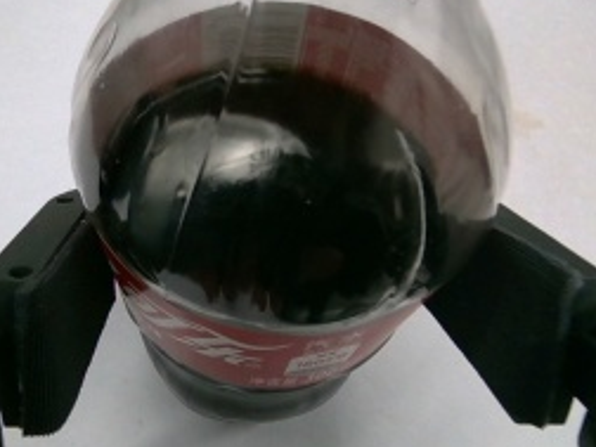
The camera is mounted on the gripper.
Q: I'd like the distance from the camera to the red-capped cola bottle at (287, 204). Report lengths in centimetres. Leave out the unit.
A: 6.8
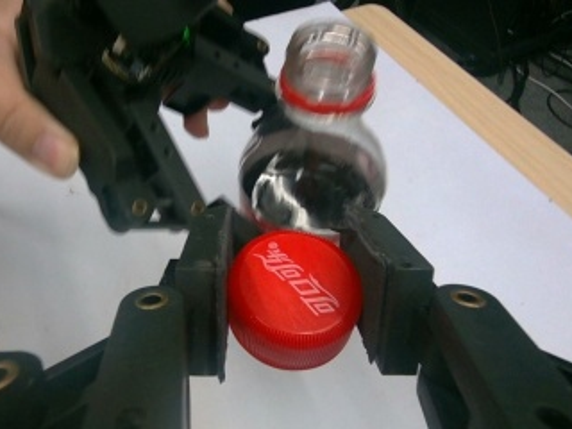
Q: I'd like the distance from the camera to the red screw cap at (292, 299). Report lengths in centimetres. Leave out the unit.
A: 8.5
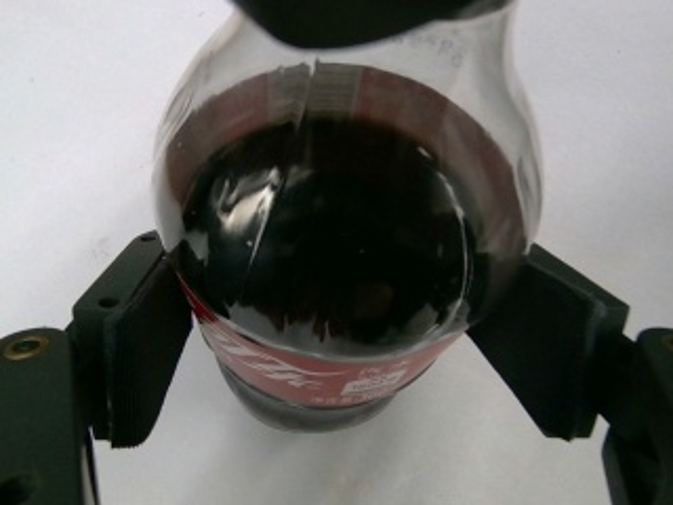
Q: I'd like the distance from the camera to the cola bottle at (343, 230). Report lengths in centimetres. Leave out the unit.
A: 6.6
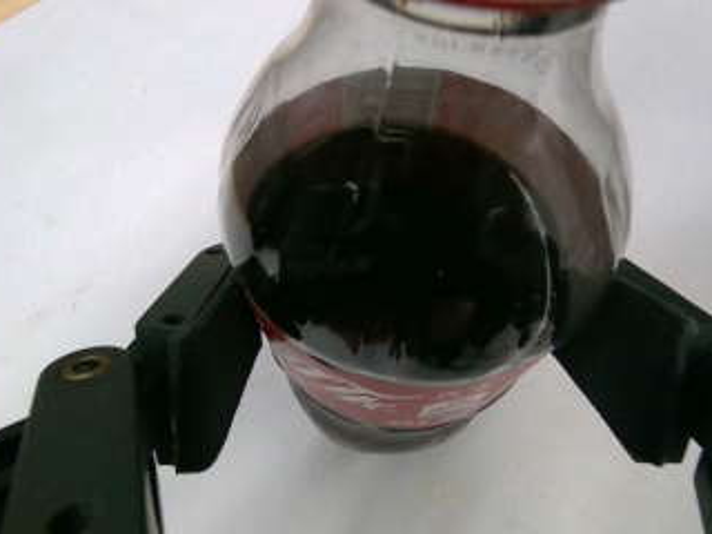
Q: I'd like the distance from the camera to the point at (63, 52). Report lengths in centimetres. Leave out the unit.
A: 28.1
